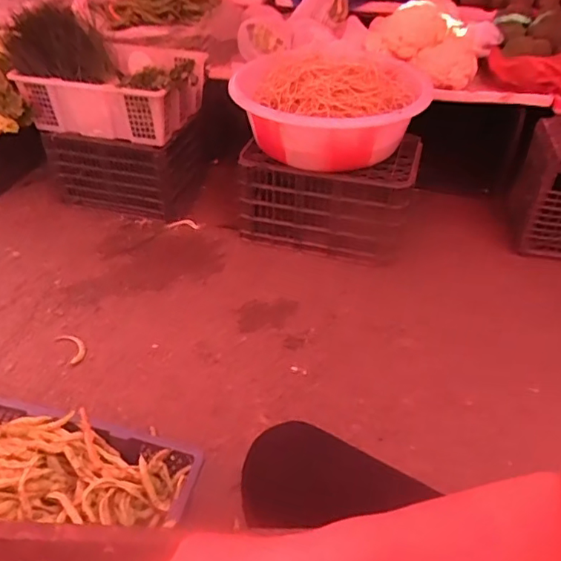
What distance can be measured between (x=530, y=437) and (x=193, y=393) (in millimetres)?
717

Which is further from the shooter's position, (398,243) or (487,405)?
(398,243)

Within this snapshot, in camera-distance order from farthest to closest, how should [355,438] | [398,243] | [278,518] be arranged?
1. [398,243]
2. [355,438]
3. [278,518]

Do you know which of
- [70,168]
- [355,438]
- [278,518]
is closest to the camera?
[278,518]

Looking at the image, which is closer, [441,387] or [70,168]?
[441,387]

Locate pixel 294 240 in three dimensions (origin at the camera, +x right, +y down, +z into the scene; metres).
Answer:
(0.042, -0.114, 1.572)

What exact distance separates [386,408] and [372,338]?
21.1 cm

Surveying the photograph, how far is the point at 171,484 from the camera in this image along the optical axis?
3.043ft

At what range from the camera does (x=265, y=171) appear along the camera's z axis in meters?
1.449

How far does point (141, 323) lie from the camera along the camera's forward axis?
4.464ft

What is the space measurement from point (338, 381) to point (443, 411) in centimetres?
23.4

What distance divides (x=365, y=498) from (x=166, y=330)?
0.888 meters

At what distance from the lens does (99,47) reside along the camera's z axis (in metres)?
1.699

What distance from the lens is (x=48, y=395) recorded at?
1.163 metres

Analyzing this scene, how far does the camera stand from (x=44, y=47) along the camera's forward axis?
158.6cm

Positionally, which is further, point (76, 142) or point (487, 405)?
point (76, 142)

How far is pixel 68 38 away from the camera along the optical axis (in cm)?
159.3

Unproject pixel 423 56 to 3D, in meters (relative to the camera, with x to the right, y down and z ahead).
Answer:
(0.429, -0.675, 1.639)

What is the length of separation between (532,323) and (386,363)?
0.438m

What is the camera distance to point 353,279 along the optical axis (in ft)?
4.914

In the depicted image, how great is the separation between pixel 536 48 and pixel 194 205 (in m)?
1.283

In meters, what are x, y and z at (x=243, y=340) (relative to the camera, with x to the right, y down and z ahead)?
(-0.088, 0.145, 1.303)

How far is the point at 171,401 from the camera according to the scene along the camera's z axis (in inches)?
46.10
